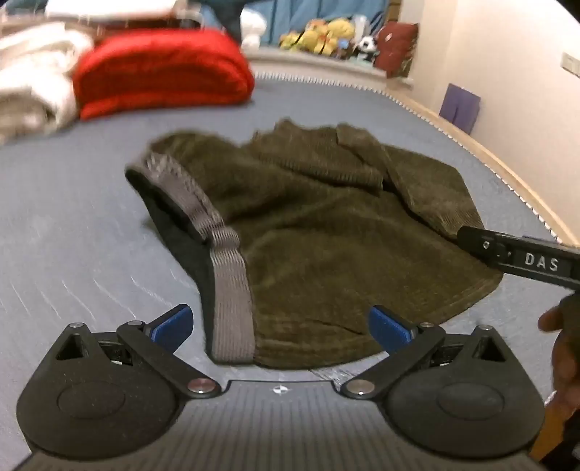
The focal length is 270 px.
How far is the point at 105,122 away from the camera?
69.9cm

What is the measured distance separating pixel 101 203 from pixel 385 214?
500mm

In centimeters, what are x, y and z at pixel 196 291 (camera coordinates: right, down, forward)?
(-10.0, 5.5, 29.8)

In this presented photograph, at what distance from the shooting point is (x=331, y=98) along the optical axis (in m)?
1.203

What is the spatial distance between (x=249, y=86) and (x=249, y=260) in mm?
690

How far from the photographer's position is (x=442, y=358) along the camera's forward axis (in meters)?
0.080

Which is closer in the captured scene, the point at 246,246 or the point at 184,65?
the point at 246,246

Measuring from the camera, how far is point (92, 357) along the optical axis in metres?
0.062

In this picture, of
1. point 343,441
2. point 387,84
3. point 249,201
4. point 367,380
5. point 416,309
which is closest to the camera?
point 343,441

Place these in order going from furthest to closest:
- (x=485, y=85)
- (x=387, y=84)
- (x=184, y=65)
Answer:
1. (x=387, y=84)
2. (x=485, y=85)
3. (x=184, y=65)

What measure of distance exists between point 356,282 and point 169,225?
0.245m

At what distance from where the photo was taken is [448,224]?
0.426 m

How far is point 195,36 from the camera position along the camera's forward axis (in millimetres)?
610

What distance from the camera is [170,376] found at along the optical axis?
0.207 ft

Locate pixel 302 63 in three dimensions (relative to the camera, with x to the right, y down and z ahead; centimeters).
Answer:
(10.3, -94.1, 119.1)

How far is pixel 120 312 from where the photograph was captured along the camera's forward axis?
10.22 inches

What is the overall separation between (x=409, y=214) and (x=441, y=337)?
0.413m

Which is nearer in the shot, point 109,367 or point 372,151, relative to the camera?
point 109,367

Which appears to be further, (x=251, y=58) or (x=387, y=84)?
(x=387, y=84)

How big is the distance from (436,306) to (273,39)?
78.02 inches

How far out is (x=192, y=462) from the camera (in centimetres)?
3.6

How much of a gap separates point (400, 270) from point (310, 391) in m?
0.325

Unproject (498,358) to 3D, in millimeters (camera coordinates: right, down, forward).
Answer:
(75, 40, 65)
